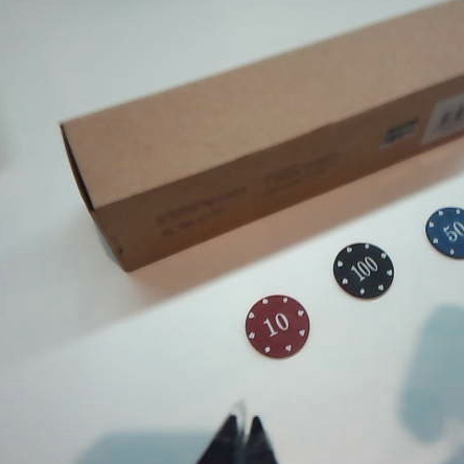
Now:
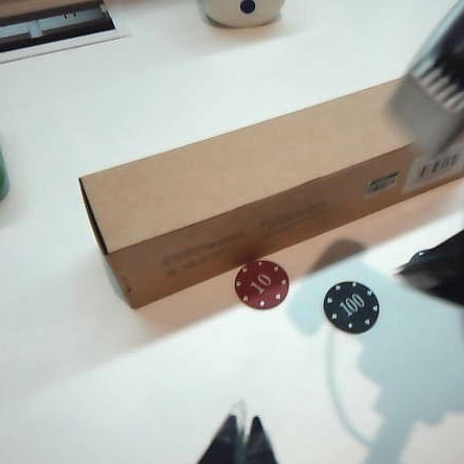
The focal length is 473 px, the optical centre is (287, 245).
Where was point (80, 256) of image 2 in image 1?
[67, 213]
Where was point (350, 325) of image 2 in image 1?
[362, 291]
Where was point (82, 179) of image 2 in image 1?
[63, 125]
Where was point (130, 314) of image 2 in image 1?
[123, 278]
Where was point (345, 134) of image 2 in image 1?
[360, 75]
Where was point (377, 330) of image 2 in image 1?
[392, 296]
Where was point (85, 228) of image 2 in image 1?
[71, 182]
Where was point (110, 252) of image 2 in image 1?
[96, 208]
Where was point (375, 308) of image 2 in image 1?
[390, 272]
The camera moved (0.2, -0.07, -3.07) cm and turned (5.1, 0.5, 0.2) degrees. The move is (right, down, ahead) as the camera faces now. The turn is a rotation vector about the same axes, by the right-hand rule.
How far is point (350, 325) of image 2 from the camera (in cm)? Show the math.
Same point in image 1: (362, 291)
Lens distortion: small
Corrected for the turn = (362, 291) rotated by (-5.1, -0.5, -0.2) degrees = (359, 334)
Parallax in x = 359 - 350 = 9 px, too small to triangulate
Depth by eye: about 32.1 cm
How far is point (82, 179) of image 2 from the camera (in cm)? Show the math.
Same point in image 1: (63, 125)
Lens distortion: small
Corrected for the turn = (63, 125) rotated by (-5.1, -0.5, -0.2) degrees = (62, 169)
Parallax in x = 62 - 82 = -20 px
Pixels from centre = 62 - 287 = -225 px
Depth = (focal length * move right - pixels from centre * move ahead) / parallax = (473 * 0.2 - (-225) * (-3.07)) / (-20) = (94.6 - 690.75) / (-20) = -596.15 / (-20) = 29.8 cm
